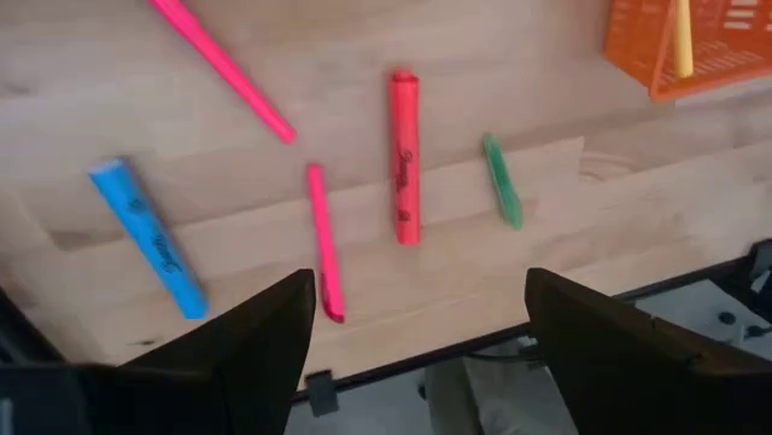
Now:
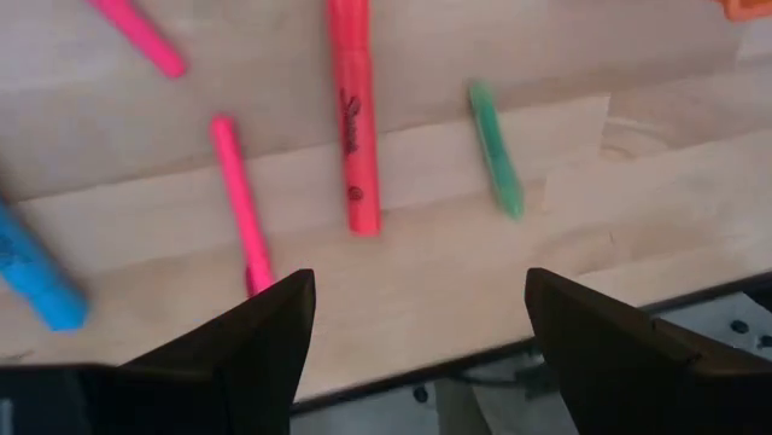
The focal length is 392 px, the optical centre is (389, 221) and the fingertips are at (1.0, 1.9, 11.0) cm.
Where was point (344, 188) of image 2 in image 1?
[395, 211]
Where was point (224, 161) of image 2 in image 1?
[315, 195]
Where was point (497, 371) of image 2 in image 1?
[503, 349]
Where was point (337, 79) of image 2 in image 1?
[394, 138]
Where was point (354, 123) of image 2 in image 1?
[405, 167]
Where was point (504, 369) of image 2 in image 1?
[509, 347]
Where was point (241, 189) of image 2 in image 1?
[324, 214]
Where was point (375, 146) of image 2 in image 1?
[419, 182]
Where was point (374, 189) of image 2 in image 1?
[417, 211]
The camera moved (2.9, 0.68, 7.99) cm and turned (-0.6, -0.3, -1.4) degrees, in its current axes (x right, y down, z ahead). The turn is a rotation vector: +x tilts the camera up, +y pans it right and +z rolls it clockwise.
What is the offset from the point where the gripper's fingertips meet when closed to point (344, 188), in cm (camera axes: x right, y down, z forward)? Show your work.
In image 1: (395, 211)
Lens distortion: small
Corrected for the turn = (395, 211) rotated by (0.6, 0.3, 1.4) degrees = (397, 207)
Shift in x = 397 - 344 = 53 px
Pixels from centre = 397 - 389 = 8 px
Depth = (focal length * move right - pixels from centre * move ahead) / shift = (392 * 2.9 - 8 * 7.99) / 53 = (1136.8 - 63.92) / 53 = 1072.88 / 53 = 20.2 cm
Right of the camera = (x - centre x) * depth / focal length = (344 - 389) * 20.2 / 392 = -2.3 cm
Down from the camera = (y - centre y) * depth / focal length = (188 - 221) * 20.2 / 392 = -1.7 cm
Offset = (right, down, depth) - fingertips = (-2.3, -1.7, 20.2) - (1.0, 1.9, 11.0) = (-3.3, -3.6, 9.2) cm
Between the fingers? no
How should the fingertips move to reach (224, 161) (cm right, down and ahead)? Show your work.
In image 1: (315, 195)
Lens distortion: small
Corrected for the turn = (315, 195) rotated by (0.6, 0.3, 1.4) degrees = (318, 189)
Shift in x = 318 - 224 = 94 px
Pixels from centre = 318 - 389 = -71 px
Depth = (focal length * move right - pixels from centre * move ahead) / shift = (392 * 2.9 - (-71) * 7.99) / 94 = (1136.8 - (-567.29)) / 94 = 1704.09 / 94 = 18.1 cm
Right of the camera = (x - centre x) * depth / focal length = (224 - 389) * 18.1 / 392 = -7.6 cm
Down from the camera = (y - centre y) * depth / focal length = (161 - 221) * 18.1 / 392 = -2.8 cm
Offset = (right, down, depth) - fingertips = (-7.6, -2.8, 18.1) - (1.0, 1.9, 11.0) = (-8.6, -4.7, 7.1) cm
Between the fingers? no
